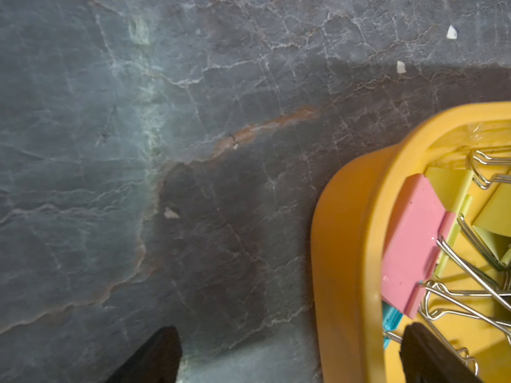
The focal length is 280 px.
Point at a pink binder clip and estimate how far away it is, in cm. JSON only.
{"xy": [421, 220], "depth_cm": 12.4}
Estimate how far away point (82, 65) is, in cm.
11.0
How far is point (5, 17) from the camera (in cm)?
10.2
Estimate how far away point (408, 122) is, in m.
0.166
